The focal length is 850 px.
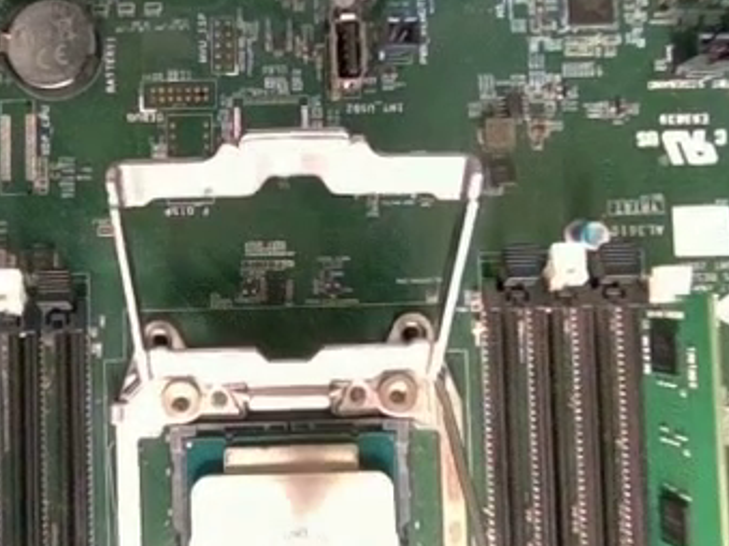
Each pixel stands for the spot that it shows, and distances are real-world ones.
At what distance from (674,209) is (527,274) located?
0.04 meters

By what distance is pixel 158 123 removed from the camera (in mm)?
189

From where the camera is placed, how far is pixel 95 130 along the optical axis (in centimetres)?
18.7

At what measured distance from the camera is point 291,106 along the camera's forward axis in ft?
0.63

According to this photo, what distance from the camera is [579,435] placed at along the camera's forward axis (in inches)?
7.70

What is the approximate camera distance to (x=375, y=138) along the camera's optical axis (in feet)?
0.64

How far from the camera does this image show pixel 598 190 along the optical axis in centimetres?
20.2

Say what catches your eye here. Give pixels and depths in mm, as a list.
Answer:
- cpu cover (289, 160): 135 mm
- motherboard (216, 11): 192 mm

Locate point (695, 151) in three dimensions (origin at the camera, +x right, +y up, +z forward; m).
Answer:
(0.075, 0.028, 0.205)

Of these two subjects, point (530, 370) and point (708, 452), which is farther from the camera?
point (530, 370)

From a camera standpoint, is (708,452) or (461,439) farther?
(461,439)

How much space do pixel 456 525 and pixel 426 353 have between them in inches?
1.56

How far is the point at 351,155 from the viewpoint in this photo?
0.14m

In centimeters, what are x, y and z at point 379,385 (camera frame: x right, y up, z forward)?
(0.3, -2.4, 18.7)

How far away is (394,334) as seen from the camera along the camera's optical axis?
19.3 cm
